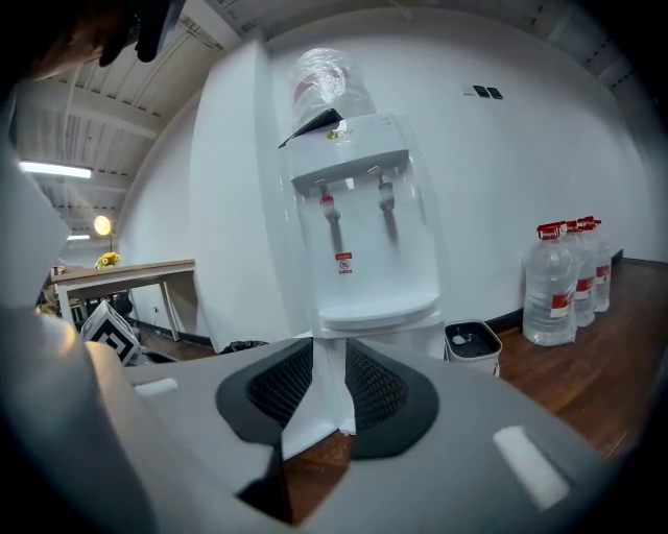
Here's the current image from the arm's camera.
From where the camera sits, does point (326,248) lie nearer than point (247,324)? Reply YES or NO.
YES.
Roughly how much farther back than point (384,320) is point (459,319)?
301 mm.
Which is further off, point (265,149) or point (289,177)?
Point (265,149).
